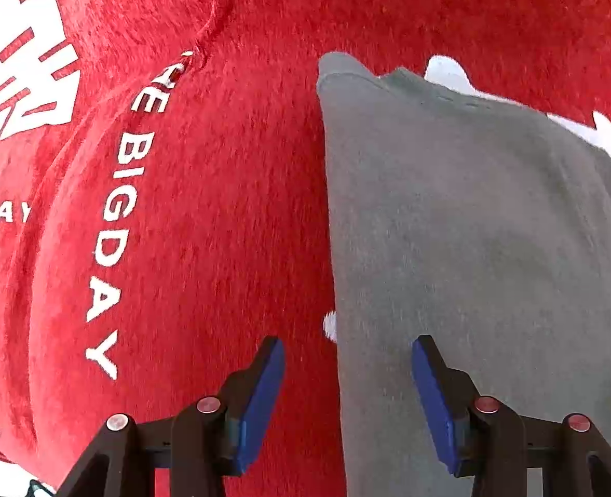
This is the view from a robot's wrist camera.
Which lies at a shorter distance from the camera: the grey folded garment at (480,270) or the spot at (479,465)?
spot at (479,465)
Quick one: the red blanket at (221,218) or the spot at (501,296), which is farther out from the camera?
red blanket at (221,218)
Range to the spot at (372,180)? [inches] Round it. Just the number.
5
